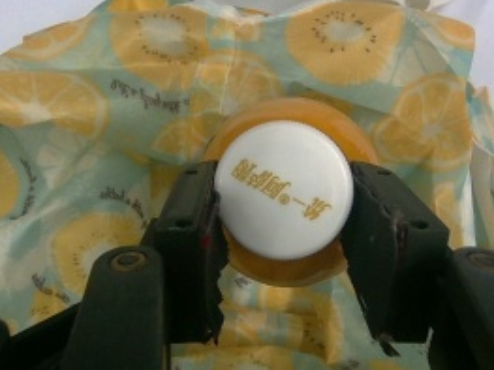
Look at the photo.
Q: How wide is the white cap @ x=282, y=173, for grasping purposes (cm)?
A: Around 3.0 centimeters
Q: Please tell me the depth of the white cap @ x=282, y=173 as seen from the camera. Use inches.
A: Around 3.7 inches
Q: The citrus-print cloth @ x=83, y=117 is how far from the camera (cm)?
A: Around 16.8 centimeters
